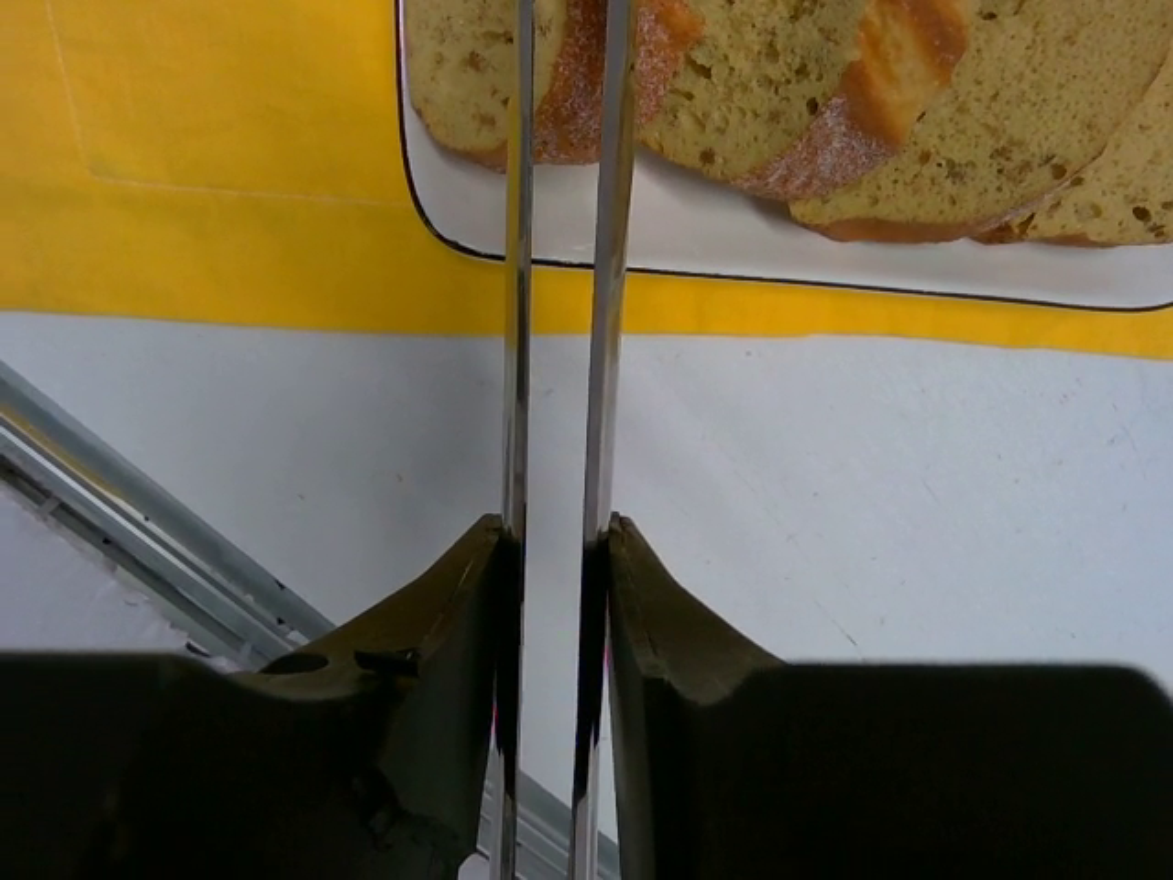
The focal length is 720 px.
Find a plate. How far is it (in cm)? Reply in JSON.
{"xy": [693, 228], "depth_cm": 21.3}
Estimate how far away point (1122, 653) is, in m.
0.319
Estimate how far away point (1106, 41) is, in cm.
16.2
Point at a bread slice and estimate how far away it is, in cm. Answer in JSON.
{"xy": [792, 96], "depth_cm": 16.5}
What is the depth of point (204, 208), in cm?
22.6
